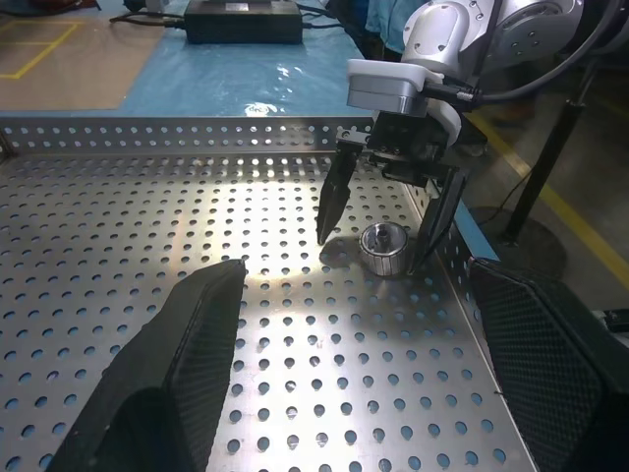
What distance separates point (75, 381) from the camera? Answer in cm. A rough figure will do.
That's 23 centimeters.
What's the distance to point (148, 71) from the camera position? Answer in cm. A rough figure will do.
Point (148, 71) sits about 61 centimeters away.
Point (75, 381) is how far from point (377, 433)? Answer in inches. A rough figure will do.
They're about 7 inches apart.
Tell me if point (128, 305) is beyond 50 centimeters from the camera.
no
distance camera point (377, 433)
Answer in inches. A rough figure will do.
Roughly 9 inches.
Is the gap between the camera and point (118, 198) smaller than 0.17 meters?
no
